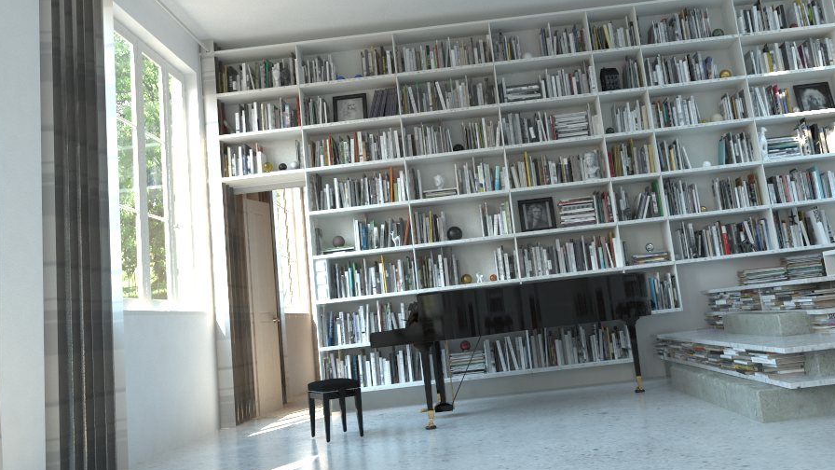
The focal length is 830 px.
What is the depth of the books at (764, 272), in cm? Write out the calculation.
Opposite edges: (737, 272), (785, 271)
True size ≈ 40.4 cm
Apparent size = √((785 - 737)² + (272 - 271)²) = 48 px
Depth = focal length · true size / apparent size = 830 · 40.4 / 48 = 698.6 cm
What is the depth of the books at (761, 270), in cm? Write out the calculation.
Opposite edges: (737, 272), (785, 269)
True size ≈ 40.6 cm
Apparent size = √((785 - 737)² + (272 - 269)²) = 48 px
Depth = focal length · true size / apparent size = 830 · 40.6 / 48 = 702.0 cm
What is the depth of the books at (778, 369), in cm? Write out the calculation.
Opposite edges: (758, 370), (804, 369)
True size ≈ 24.0 cm
Apparent size = √((804 - 758)² + (370 - 369)²) = 46 px
Depth = focal length · true size / apparent size = 830 · 24.0 / 46 = 433.0 cm
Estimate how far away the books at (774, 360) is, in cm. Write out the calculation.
Opposite edges: (752, 361), (804, 359)
True size ≈ 27.0 cm
Apparent size = √((804 - 752)² + (361 - 359)²) = 52 px
Depth = focal length · true size / apparent size = 830 · 27.0 / 52 = 431.0 cm
